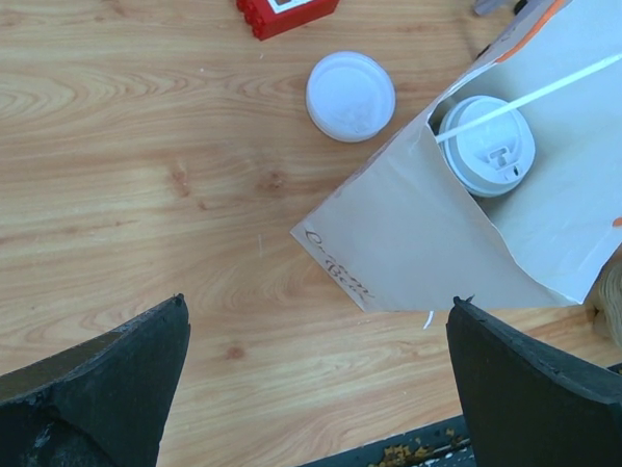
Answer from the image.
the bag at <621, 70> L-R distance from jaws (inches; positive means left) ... -8
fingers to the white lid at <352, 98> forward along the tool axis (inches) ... 13
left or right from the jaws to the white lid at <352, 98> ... right
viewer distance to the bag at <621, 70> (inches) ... 12
